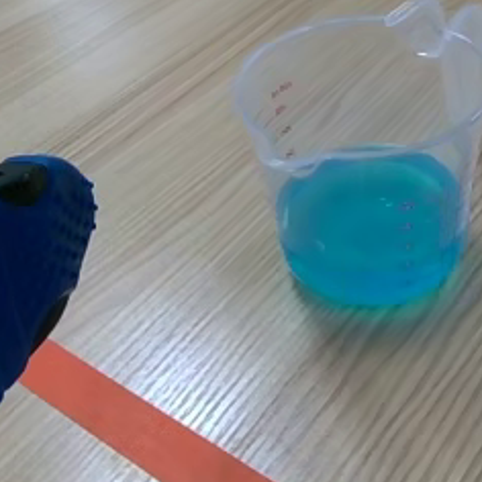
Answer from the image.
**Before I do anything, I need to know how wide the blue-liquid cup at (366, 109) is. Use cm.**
7.6 cm

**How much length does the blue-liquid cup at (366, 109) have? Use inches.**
4.4 in

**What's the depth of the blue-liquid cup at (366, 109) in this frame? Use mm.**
340 mm

